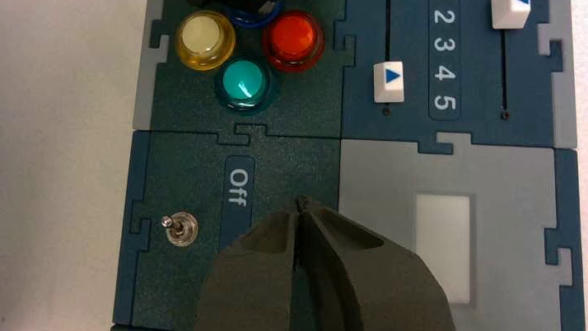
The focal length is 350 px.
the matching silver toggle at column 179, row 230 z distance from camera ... 17 centimetres.
